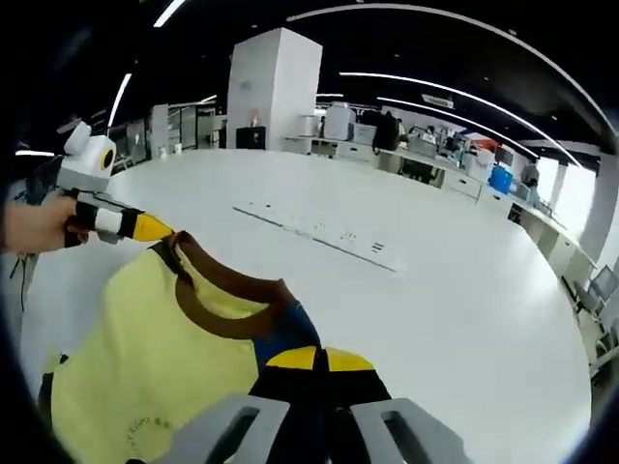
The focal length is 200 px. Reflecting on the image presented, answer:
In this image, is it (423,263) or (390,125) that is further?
(390,125)

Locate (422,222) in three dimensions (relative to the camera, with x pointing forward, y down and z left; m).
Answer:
(0.360, -0.056, -0.206)

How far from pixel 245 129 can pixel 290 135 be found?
1.993 feet

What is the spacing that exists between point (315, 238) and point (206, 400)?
0.745 ft

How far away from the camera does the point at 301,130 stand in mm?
2171

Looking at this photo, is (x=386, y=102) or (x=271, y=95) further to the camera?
(x=386, y=102)

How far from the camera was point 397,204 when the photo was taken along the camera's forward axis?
431 millimetres

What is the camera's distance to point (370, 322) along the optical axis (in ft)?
0.551

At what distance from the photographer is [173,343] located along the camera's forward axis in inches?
4.78

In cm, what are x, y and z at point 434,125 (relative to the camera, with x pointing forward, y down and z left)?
(468.3, -392.2, -366.0)

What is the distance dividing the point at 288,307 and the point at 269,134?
2667 mm

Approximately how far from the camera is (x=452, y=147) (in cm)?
394.6

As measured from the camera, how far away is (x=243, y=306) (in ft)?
0.485

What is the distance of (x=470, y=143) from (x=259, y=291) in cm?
611.2

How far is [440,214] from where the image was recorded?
41.9 cm

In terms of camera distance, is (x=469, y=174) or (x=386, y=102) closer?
(x=469, y=174)

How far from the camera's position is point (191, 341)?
0.127 meters
